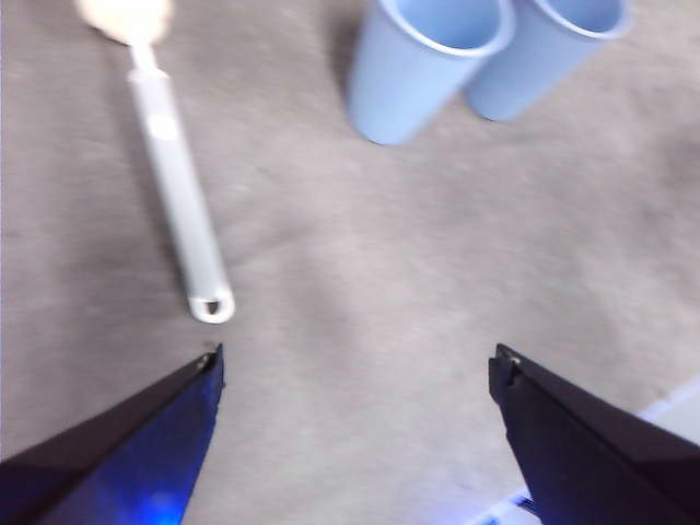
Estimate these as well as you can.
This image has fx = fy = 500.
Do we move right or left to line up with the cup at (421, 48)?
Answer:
Right
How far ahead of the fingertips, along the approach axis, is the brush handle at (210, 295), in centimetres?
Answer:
14.9 centimetres
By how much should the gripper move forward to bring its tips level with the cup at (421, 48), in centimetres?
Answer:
18.5 centimetres
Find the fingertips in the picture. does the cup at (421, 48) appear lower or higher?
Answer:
Higher
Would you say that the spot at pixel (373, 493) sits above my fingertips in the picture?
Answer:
No
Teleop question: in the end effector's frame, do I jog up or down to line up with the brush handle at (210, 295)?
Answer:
Down
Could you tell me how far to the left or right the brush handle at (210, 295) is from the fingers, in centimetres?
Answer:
Left: 8.6 centimetres
